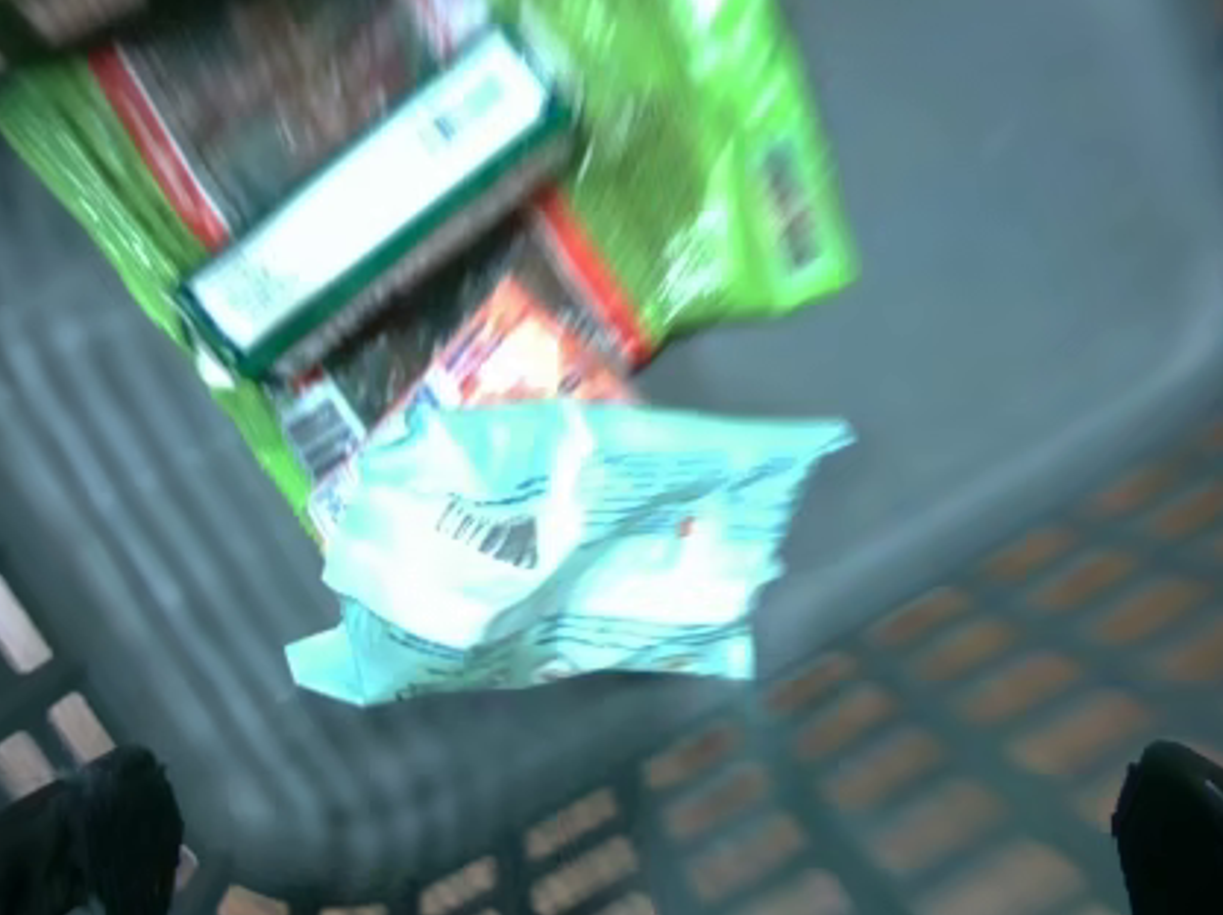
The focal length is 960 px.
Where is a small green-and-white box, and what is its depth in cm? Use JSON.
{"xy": [373, 195], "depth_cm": 19.9}
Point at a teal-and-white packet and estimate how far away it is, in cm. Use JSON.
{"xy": [549, 544], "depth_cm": 21.1}
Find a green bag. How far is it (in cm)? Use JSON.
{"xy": [696, 133], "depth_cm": 24.3}
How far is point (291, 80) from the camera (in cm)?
22.6
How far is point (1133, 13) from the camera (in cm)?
28.1
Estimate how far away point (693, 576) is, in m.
0.23
